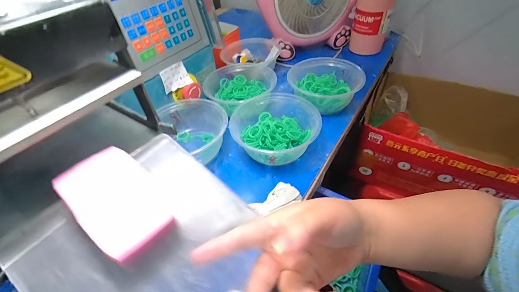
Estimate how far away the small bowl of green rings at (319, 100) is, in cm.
46.8
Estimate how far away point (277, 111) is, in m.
0.364
